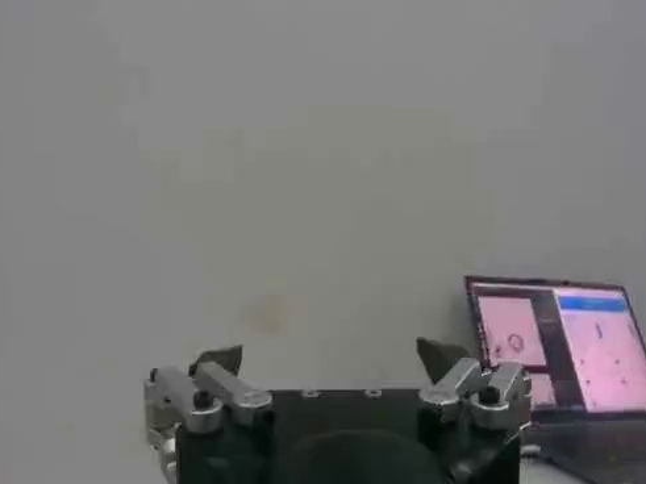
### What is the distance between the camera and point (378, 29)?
29.9 in

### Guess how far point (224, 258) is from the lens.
26.7 in

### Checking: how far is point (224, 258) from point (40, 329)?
11.5 in

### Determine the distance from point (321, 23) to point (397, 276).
17.8 in

